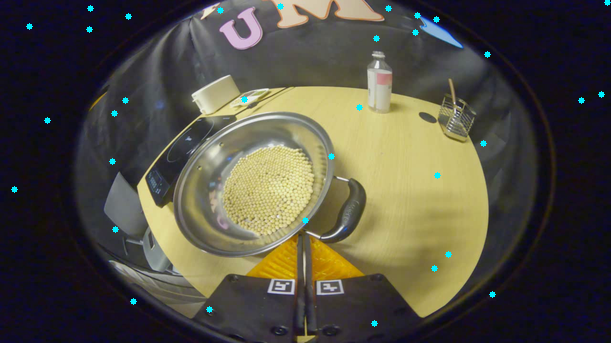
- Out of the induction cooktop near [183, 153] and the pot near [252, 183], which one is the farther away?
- The induction cooktop.
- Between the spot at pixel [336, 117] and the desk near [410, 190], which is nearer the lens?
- The desk near [410, 190].
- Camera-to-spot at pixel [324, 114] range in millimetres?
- Approximately 389 mm.
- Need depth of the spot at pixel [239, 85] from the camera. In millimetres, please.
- Approximately 610 mm.
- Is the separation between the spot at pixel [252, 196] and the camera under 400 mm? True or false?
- True.
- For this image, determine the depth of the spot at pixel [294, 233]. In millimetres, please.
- Approximately 130 mm.
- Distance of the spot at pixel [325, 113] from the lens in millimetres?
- Approximately 391 mm.
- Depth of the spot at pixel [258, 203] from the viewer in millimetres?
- Approximately 232 mm.
